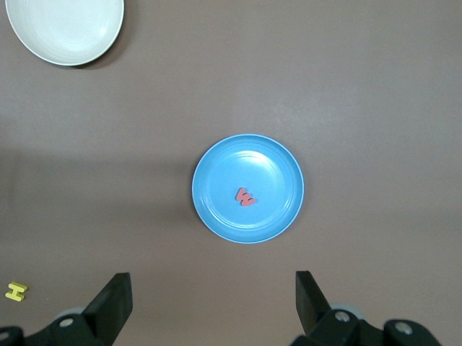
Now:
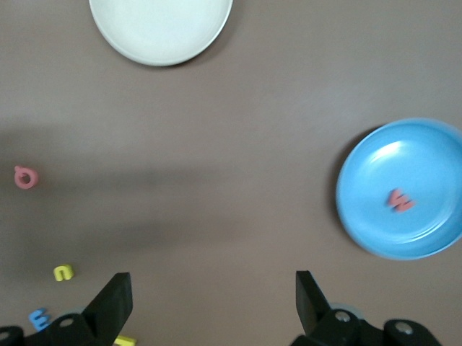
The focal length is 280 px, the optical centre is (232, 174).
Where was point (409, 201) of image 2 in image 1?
[252, 198]
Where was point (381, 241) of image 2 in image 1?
[226, 228]
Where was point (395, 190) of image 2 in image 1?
[241, 189]
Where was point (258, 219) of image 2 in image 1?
[133, 199]
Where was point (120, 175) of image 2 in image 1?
[25, 150]
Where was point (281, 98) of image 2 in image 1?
[159, 104]
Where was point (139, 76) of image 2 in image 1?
[48, 71]
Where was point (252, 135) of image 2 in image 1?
[134, 130]
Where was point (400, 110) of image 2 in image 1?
[252, 126]
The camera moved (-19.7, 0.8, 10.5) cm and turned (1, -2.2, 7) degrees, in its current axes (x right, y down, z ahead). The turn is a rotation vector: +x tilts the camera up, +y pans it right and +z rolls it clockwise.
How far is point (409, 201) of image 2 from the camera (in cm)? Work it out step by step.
In image 1: (252, 198)
Lens distortion: small
Corrected for the turn = (252, 198) rotated by (-1, 2.2, -7) degrees = (266, 200)
Parallax in x = 266 - 409 = -143 px
Pixels from centre = 266 - 232 = 34 px
Depth = (focal length * move right - pixels from centre * move ahead) / parallax = (280 * (-19.7) - 34 * 10.5) / (-143) = (-5516 - 357) / (-143) = -5873 / (-143) = 41.1 cm
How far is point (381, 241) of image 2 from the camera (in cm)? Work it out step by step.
In image 1: (226, 228)
Lens distortion: small
Corrected for the turn = (226, 228) rotated by (-1, 2.2, -7) degrees = (244, 233)
Parallax in x = 244 - 381 = -137 px
Pixels from centre = 244 - 232 = 12 px
Depth = (focal length * move right - pixels from centre * move ahead) / parallax = (280 * (-19.7) - 12 * 10.5) / (-137) = (-5516 - 126) / (-137) = -5642 / (-137) = 41.2 cm
